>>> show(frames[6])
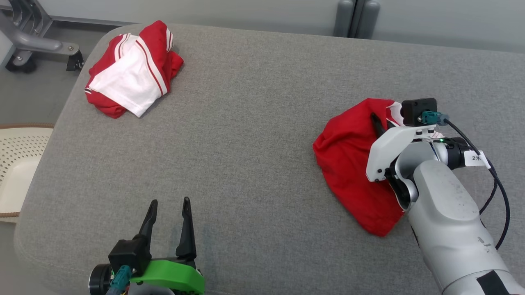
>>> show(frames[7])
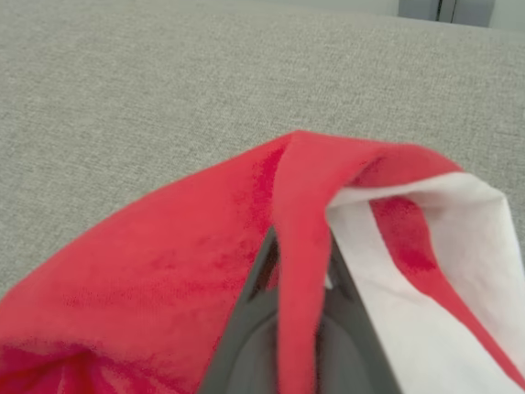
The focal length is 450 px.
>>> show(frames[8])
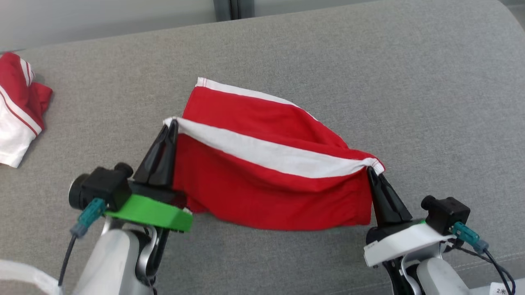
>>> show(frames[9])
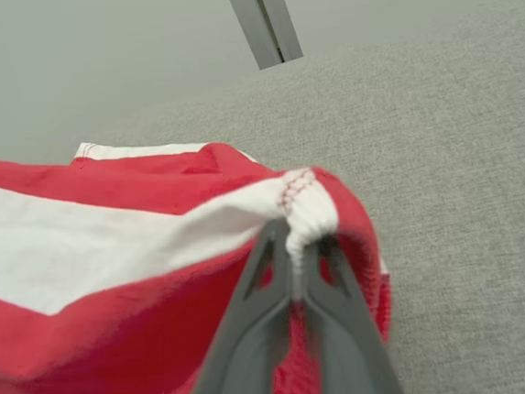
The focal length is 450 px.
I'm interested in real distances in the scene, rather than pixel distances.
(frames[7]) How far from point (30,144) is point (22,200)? 1.4 in.
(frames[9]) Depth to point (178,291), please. 4.7 in.
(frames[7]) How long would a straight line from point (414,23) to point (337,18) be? 1.9 in.
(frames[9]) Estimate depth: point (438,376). 5.9 in.
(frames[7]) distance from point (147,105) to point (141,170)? 1.8 in.
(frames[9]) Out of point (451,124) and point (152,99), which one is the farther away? Point (152,99).
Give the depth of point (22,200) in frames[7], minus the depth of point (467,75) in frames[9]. -2.2 in.
